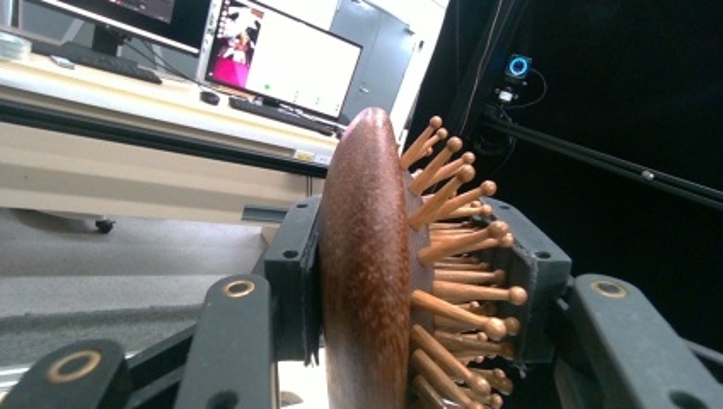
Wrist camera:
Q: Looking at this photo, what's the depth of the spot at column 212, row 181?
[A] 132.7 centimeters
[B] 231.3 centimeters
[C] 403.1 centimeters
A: A
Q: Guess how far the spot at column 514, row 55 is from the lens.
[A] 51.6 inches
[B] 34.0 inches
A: A
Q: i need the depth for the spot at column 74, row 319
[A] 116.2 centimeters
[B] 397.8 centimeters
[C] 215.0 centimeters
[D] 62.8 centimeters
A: A
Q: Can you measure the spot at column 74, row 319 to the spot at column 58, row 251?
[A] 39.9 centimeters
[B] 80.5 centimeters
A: A
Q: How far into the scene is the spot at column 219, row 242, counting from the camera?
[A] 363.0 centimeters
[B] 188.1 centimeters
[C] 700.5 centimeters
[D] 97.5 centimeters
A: B
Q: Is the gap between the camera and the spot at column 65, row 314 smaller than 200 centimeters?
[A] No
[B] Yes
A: B
